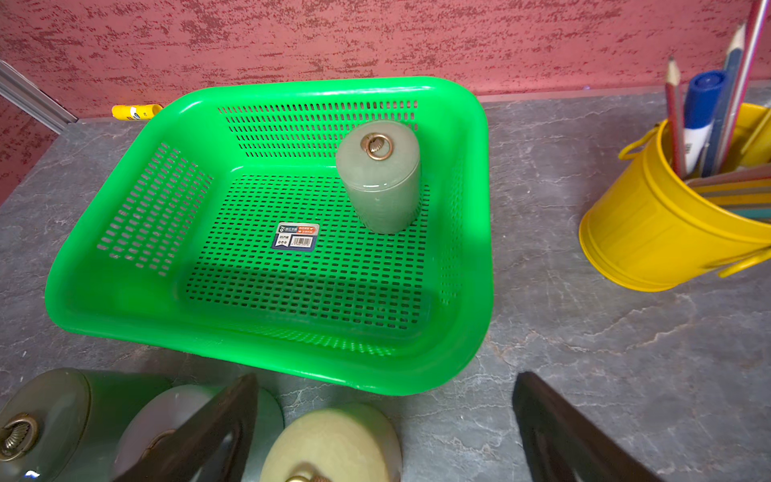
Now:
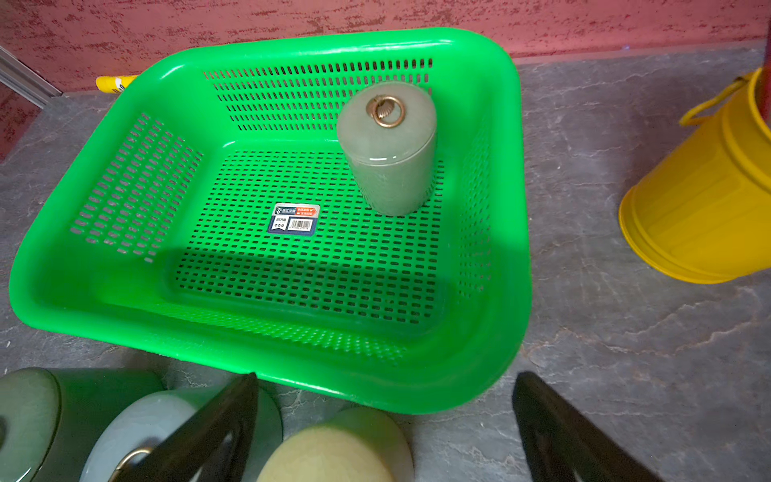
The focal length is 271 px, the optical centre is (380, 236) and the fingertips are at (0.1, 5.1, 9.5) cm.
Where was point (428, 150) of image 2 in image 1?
[413, 178]
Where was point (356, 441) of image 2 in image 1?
[352, 421]
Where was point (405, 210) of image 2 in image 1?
[395, 228]
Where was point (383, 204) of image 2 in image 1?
[376, 223]
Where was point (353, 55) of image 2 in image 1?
[349, 97]
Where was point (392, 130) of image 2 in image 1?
[382, 162]
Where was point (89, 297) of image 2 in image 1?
[113, 306]
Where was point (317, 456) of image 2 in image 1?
[318, 433]
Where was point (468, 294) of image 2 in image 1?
[447, 301]
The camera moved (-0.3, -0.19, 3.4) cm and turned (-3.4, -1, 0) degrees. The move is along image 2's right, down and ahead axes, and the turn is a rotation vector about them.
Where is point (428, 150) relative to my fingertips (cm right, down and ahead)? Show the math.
In image 1: (413, 178)
Lens distortion: small, but non-square pixels can throw off triangulation
Depth ≈ 20.7 cm
Right of the camera ≈ 3.7 cm
Down from the camera ≈ -6.1 cm
Offset = (right, down, depth) − fingertips = (3.7, -6.1, 20.7) − (0.1, 5.1, 9.5) = (3.6, -11.2, 11.2) cm
If I closed now, would that point be between the fingertips? no
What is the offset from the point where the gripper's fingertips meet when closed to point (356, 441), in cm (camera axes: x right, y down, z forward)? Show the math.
In image 1: (352, 421)
Lens distortion: small
Corrected for the turn = (352, 421) rotated by (3.4, 1, 0) degrees = (358, 398)
Shift in y = 398 − 441 = -43 px
Pixels from centre = 398 − 236 = 162 px
Depth = (focal length × move down − pixels from centre × move ahead) ÷ shift = (271 × (-0.19) − 162 × 3.4) ÷ (-43) = (-51.49 − 550.8) ÷ (-43) = -602.29 ÷ (-43) = 14.0 cm
Right of the camera ≈ -1.2 cm
Down from the camera ≈ 9.9 cm
Offset = (right, down, depth) − fingertips = (-1.2, 9.9, 14.0) − (0.1, 5.1, 9.5) = (-1.3, 4.8, 4.5) cm
If I closed now, would that point be between the fingertips? no
